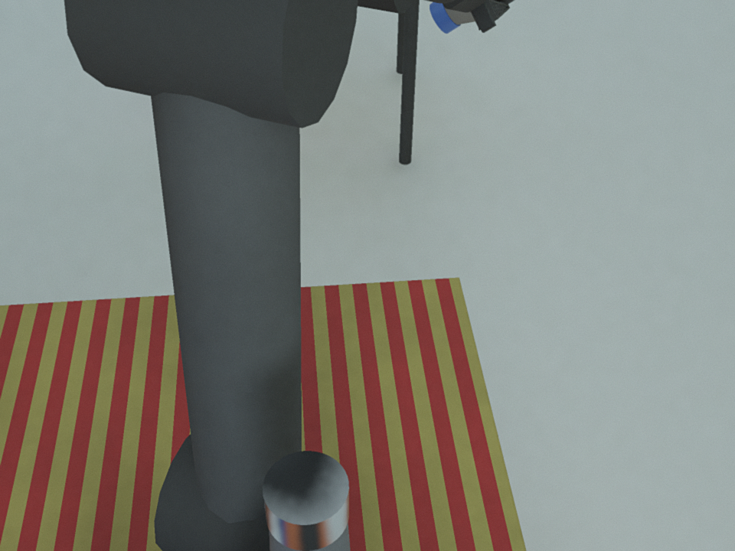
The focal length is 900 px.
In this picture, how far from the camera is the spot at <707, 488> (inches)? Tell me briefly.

Estimated at 54.9 inches.

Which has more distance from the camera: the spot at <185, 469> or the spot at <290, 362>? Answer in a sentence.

The spot at <185, 469> is further away.

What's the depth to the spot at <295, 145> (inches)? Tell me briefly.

Somewhere near 13.0 inches.

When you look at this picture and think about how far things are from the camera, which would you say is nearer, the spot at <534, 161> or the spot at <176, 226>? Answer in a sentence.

The spot at <176, 226> is closest.

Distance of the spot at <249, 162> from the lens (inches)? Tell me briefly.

Approximately 12.4 inches.

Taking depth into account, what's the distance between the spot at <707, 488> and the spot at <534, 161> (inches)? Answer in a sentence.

The distance is about 33.9 inches.

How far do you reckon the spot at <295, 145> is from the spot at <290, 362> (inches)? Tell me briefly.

Close to 4.1 inches.

